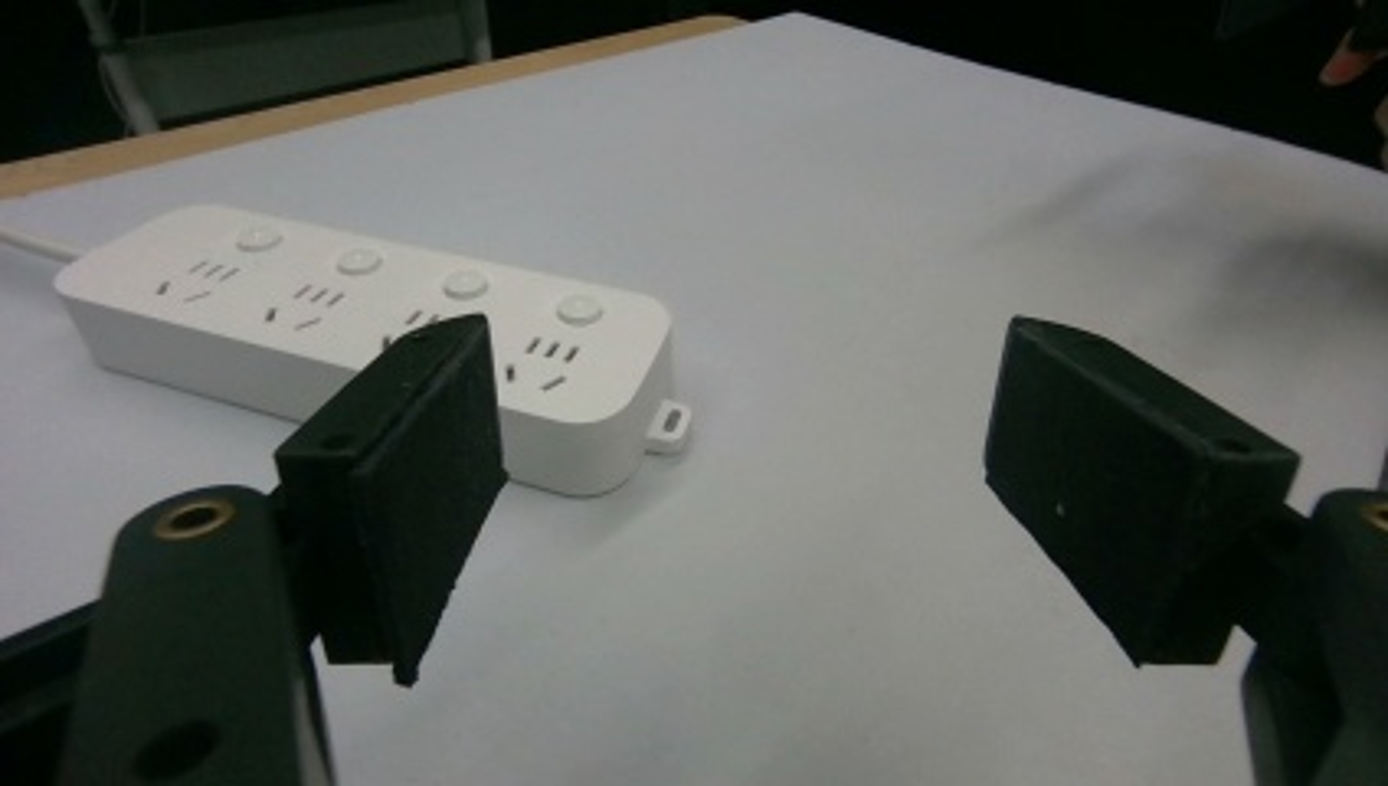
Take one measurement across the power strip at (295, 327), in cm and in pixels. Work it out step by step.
Physical size ≈ 21.4 cm
Edges: (61, 277), (688, 412)
Size in the image = √((688 - 61)² + (412 - 277)²) = 641 px
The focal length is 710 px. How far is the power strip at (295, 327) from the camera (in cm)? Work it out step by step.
Depth = focal length × physical size / size in the image = 710 × 21.4 / 641 = 23.7 cm
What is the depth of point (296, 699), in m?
0.050
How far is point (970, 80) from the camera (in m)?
0.547
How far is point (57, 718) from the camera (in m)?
0.061
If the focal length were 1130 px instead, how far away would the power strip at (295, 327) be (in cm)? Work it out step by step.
Depth = focal length × physical size / size in the image = 1130 × 21.4 / 641 = 37.7 cm
